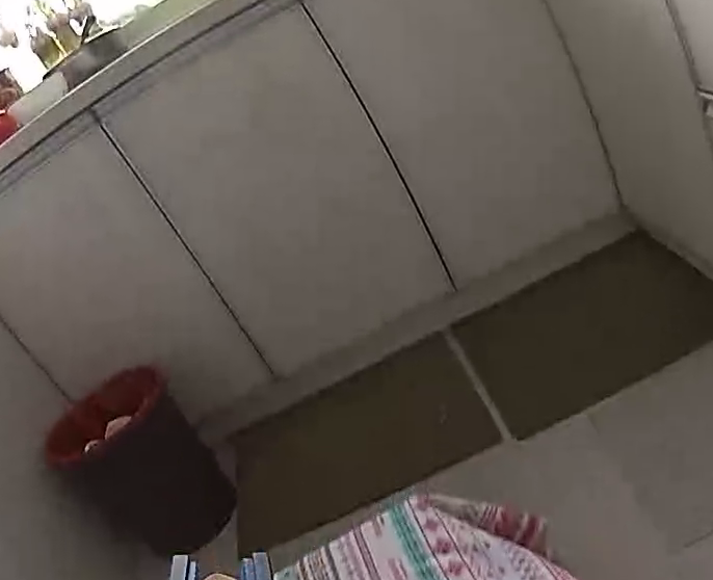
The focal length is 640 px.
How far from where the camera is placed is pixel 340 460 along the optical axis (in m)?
1.116

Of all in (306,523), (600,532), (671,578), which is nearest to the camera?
(671,578)

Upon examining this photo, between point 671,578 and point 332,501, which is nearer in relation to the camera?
point 671,578

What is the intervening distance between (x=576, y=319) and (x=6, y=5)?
59.72 inches

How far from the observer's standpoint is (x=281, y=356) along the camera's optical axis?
1.247 metres

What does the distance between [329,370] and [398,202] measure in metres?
0.369

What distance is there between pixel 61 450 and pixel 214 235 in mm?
477

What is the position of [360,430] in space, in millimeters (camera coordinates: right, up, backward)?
(9, -256, -1161)

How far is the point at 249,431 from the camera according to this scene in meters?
1.313

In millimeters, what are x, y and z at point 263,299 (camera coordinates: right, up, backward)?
(-172, -18, -1189)

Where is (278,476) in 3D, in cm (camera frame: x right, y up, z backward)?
(-14.3, -34.5, -115.0)

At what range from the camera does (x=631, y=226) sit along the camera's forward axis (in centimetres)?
125.6

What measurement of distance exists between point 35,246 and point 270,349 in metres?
0.489

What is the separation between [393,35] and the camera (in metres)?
1.037

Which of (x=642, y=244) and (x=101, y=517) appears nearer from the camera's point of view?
(x=101, y=517)

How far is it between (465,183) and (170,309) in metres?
0.592

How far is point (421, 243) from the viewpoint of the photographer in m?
1.199

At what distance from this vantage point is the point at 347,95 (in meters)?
1.066

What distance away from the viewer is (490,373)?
1135 mm

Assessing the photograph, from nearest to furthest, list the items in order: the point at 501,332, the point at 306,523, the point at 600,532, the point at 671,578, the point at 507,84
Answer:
the point at 671,578
the point at 600,532
the point at 306,523
the point at 507,84
the point at 501,332

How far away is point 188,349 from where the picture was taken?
1.204 meters

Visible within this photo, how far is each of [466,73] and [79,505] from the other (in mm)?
1044

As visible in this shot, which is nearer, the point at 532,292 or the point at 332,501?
the point at 332,501
